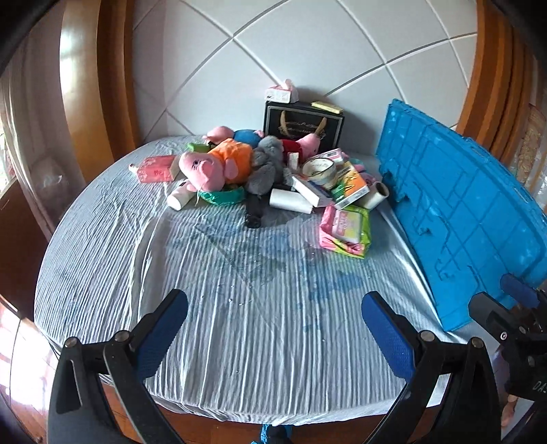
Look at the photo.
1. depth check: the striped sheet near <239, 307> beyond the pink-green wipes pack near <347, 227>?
No
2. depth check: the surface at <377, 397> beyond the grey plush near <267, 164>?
No
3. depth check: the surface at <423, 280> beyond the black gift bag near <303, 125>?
No
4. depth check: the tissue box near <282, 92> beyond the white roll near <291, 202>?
Yes
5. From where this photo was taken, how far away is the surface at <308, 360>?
Maybe 27.2 cm.
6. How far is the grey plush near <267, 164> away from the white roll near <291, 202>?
approx 11.9 cm
